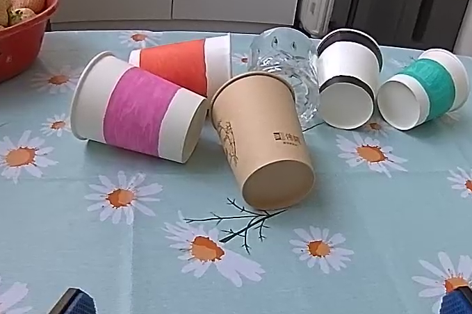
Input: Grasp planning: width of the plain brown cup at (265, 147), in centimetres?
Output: 6
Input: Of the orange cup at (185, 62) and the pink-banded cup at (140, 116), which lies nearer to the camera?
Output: pink-banded cup
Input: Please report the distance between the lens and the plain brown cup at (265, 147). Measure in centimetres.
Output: 28
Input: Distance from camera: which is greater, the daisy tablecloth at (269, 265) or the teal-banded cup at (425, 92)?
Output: teal-banded cup
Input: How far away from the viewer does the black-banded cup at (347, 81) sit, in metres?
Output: 0.38
